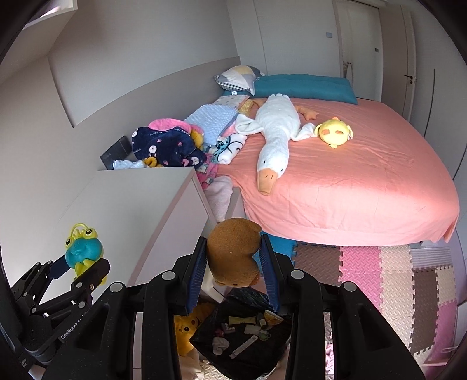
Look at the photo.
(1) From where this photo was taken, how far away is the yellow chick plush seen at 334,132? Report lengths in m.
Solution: Estimated at 0.82 m.
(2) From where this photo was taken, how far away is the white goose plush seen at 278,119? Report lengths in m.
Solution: Estimated at 0.90 m.
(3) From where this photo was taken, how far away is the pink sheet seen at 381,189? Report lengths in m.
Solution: Estimated at 0.62 m.
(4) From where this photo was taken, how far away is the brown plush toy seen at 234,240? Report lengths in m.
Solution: Estimated at 0.11 m.
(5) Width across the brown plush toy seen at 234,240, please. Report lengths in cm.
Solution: About 3 cm, judging by the image.
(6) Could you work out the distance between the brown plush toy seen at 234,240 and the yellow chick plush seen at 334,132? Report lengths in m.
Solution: It's about 0.97 m.
